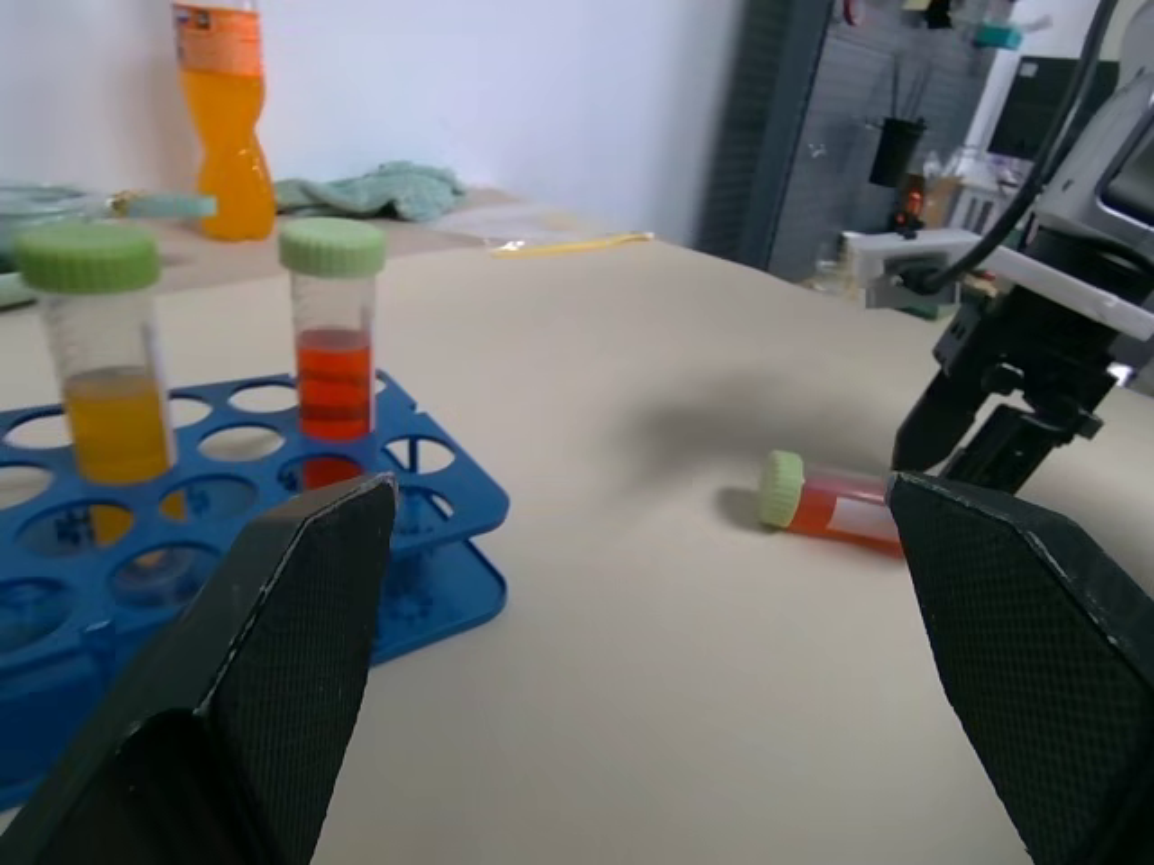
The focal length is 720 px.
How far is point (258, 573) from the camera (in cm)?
6.7
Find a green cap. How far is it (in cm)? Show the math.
Pixel: (321, 247)
Edge pixels: (280, 247), (384, 247)
Size in pixels = 384 - 280 = 104 px
Real size: about 3.2 cm
Depth = focal length * real size / size in pixels = 720 * 3.2 / 104 = 22.2 cm
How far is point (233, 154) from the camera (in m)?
0.585
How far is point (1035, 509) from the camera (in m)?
0.078
